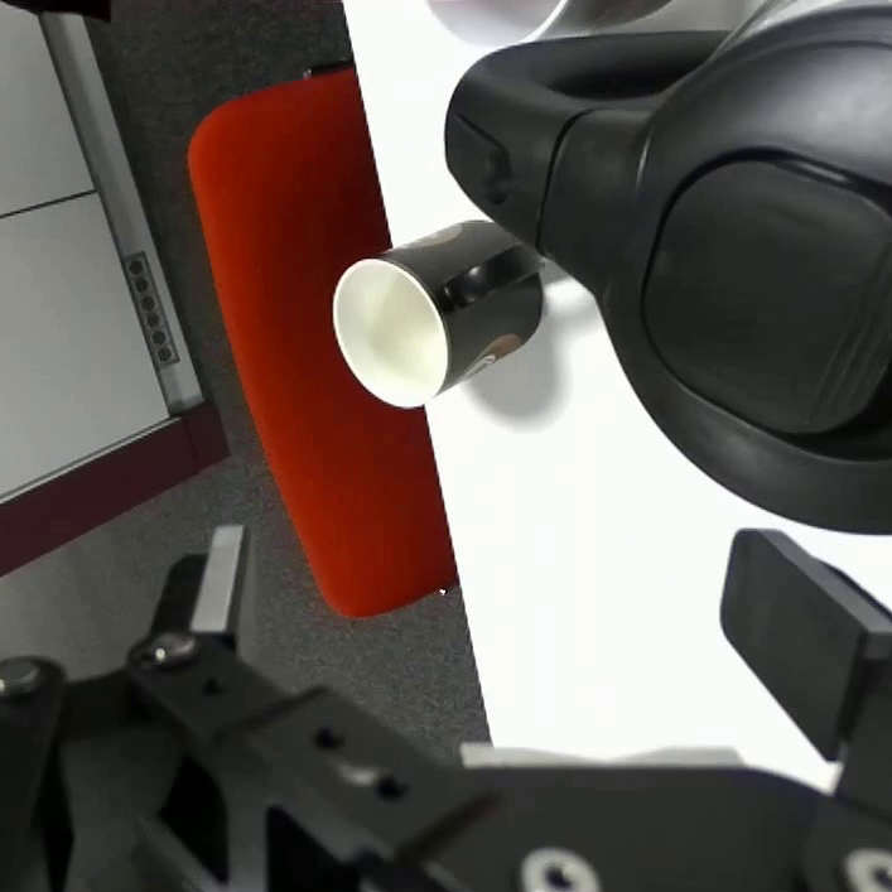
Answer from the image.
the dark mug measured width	8.1 cm
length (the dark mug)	12.5 cm
